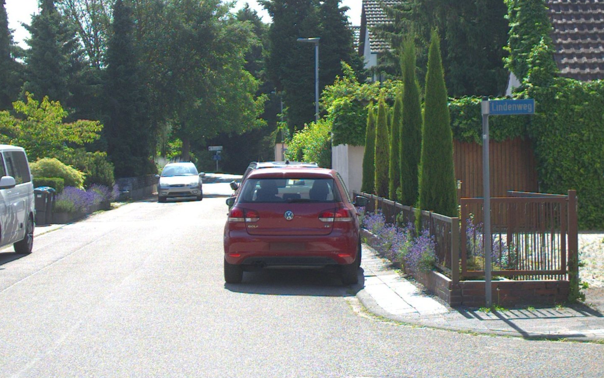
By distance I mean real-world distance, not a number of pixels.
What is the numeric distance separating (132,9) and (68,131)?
16005mm

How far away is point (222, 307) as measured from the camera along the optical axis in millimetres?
15805

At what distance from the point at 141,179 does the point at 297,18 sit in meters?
13.9

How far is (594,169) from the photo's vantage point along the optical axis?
96.6 ft

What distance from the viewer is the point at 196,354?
1200cm

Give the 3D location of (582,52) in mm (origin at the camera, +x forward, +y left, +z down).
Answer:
(30467, -5867, -2836)

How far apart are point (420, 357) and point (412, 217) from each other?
8.59m

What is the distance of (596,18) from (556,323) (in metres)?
18.3

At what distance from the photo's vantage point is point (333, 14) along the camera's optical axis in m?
68.6

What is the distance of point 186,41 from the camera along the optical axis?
2602 inches

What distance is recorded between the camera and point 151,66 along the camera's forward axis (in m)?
64.5

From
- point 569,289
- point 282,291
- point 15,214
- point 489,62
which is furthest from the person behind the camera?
point 489,62

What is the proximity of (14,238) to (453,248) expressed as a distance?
9365 mm

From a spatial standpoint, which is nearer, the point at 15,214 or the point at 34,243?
the point at 15,214

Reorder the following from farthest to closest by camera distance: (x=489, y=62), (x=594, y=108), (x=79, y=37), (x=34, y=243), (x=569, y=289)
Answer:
(x=79, y=37) → (x=489, y=62) → (x=594, y=108) → (x=34, y=243) → (x=569, y=289)

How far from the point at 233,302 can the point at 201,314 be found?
53.7 inches

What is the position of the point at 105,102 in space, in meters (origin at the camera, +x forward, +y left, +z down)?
(63.03, 8.57, -3.76)

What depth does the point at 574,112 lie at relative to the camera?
1150 inches

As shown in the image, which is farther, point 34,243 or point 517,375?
point 34,243

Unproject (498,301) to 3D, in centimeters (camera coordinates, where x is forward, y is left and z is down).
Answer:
(1511, -204, 116)

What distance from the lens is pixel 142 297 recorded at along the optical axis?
16.8 metres

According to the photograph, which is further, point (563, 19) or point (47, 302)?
point (563, 19)

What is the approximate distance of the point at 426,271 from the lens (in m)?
16.9
